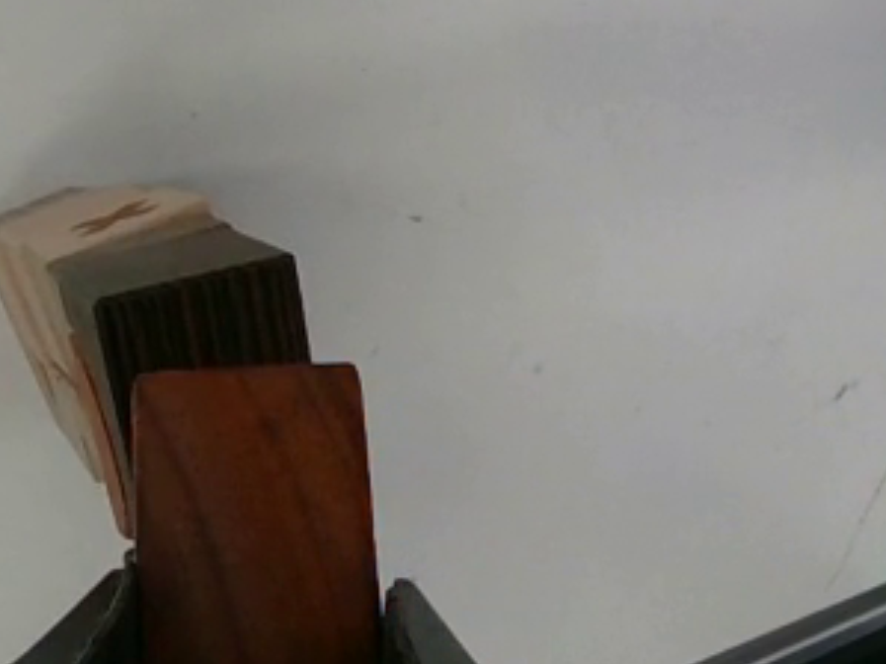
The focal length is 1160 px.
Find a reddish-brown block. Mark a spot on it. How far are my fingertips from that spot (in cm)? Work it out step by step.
Where the fingertips would meet: at (263, 590), depth ≈ 14.9 cm
Reddish-brown block: at (259, 576), depth ≈ 14.4 cm
Forward = object depth - fingertip depth = 14.4 - 14.9 = -0.5 cm
Right of the fingertips ≈ 0.0 cm
Down from the fingertips ≈ -0.2 cm
Straight-line distance = sqrt(forward^2 + right^2 + down^2) = sqrt((-0.5)^2 + 0.0^2 + (-0.2)^2) = 0.5 cm
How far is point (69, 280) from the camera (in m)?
0.17
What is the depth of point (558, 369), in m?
0.39
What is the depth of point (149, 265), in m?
0.17
